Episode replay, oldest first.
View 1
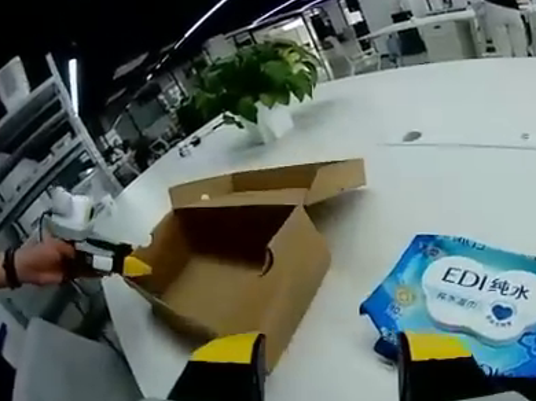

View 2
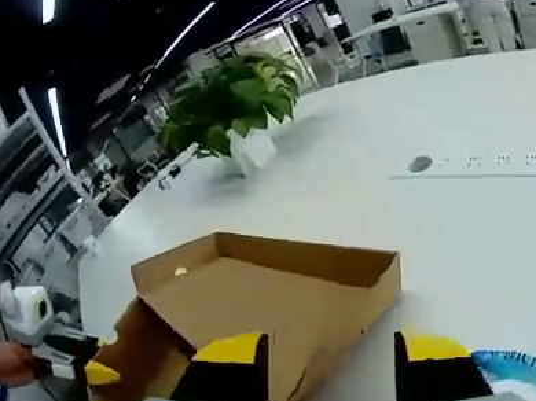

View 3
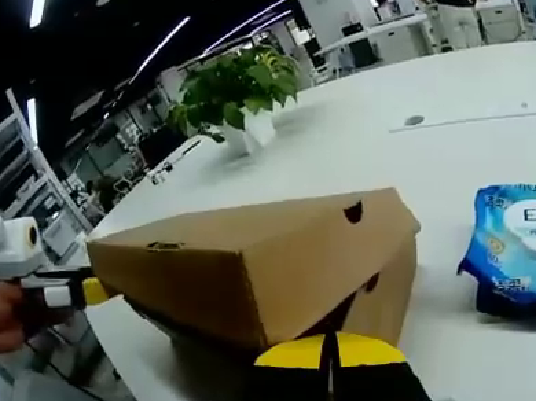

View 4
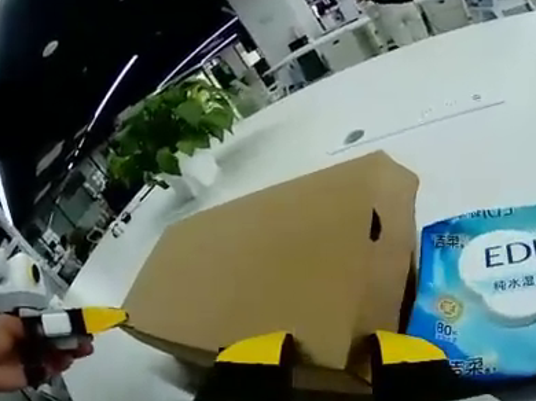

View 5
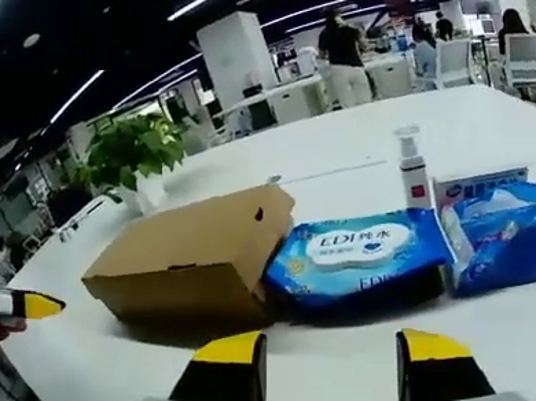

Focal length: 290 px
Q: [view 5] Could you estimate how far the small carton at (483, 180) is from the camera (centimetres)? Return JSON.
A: {"result_cm": 24.5}
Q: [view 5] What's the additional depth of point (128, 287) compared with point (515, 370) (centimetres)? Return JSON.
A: {"result_cm": 19.7}
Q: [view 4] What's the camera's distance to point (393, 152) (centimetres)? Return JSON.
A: {"result_cm": 34.8}
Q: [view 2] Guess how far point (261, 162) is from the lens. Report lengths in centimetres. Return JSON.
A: {"result_cm": 73.2}
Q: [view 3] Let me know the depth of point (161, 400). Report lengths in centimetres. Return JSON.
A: {"result_cm": 26.5}
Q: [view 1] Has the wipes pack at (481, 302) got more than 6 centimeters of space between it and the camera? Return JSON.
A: {"result": true}
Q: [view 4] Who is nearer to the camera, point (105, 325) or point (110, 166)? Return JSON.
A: {"result": "point (105, 325)"}
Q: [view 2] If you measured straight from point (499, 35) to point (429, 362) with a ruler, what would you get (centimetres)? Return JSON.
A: {"result_cm": 267.1}
